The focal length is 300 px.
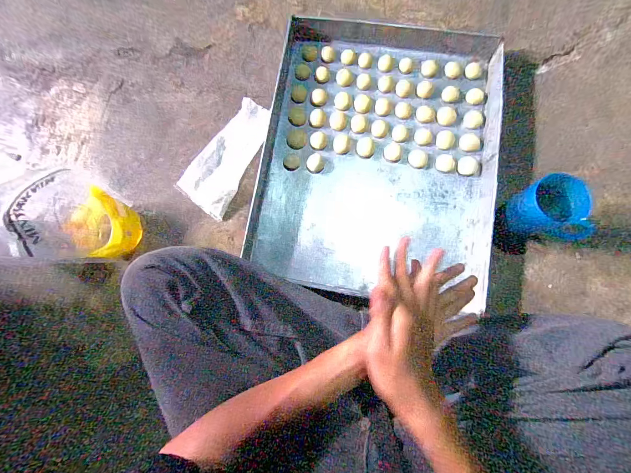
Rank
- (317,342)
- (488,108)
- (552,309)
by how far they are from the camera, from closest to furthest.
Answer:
(317,342) → (552,309) → (488,108)

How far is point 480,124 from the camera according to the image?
1.875 feet

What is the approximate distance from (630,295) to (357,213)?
492 millimetres

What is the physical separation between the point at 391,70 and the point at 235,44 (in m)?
0.327

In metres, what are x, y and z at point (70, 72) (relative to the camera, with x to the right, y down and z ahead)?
(-0.511, -0.343, 0.624)

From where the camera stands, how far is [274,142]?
0.577 meters

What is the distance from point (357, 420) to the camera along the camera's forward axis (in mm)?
366

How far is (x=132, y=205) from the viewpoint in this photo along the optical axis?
56.1 cm

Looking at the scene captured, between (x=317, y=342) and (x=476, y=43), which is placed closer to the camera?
(x=317, y=342)

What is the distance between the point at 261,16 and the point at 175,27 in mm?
183

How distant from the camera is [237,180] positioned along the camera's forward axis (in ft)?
1.884

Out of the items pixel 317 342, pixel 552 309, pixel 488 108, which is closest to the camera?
pixel 317 342

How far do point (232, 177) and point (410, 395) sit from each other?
0.463m

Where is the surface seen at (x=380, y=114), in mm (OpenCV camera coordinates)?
(129, -242, 593)

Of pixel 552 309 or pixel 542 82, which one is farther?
pixel 542 82

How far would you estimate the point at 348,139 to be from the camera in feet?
1.914

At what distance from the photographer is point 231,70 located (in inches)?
24.36

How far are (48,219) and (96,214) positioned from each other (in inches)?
3.95

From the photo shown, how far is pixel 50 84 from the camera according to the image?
628mm

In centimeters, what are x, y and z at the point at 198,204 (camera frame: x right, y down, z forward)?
(-22.1, -6.0, 56.6)

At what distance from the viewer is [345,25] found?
60.0 centimetres

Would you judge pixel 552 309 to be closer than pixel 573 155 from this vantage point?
Yes

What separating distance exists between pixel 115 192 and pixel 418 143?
590 millimetres
